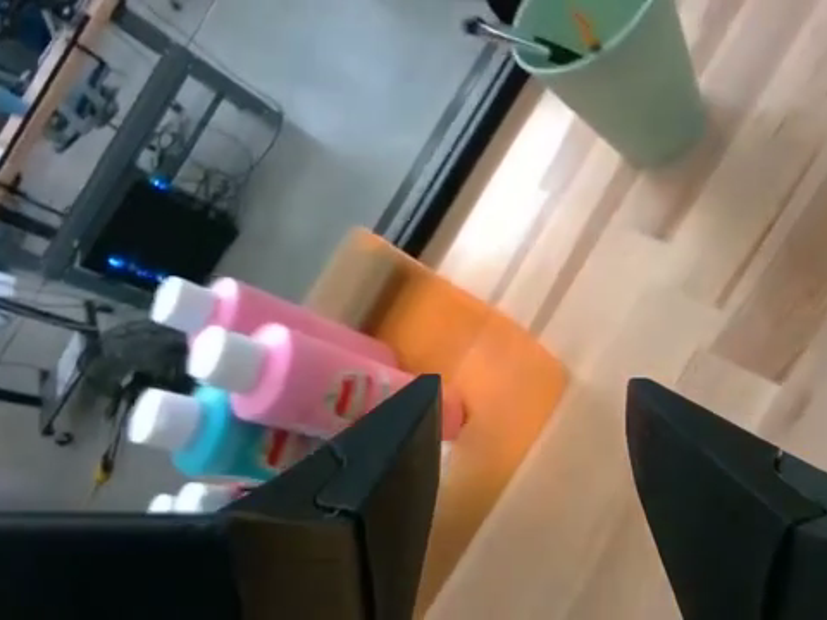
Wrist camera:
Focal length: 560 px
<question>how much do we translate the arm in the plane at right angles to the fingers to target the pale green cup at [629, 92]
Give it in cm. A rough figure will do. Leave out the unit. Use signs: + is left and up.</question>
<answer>-6, +7</answer>
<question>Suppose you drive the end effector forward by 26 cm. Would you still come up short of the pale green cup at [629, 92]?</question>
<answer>no</answer>
